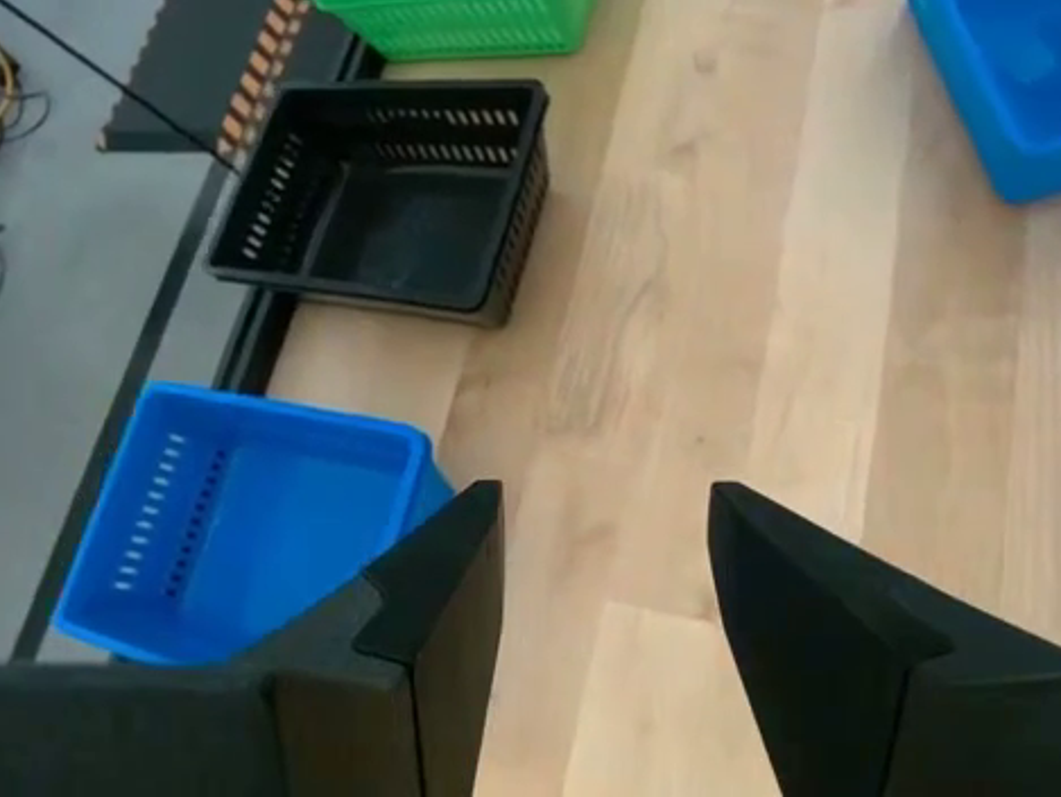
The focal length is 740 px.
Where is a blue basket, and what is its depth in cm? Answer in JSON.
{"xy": [265, 492], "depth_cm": 36.3}
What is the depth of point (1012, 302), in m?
0.288
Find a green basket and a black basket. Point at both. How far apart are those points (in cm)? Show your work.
Green basket: pixel (426, 19), depth ~ 39.1 cm
Black basket: pixel (394, 184), depth ~ 40.4 cm
Gap in the image plane ~ 8.8 cm
Depth gap = 40.4 - 39.1 = 1.3 cm
Distance = sqrt(gap in the image plane**2 + depth gap**2) = sqrt(8.8**2 + 1.3**2) = 8.9 cm
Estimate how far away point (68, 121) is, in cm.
200.5
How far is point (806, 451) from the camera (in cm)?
29.5
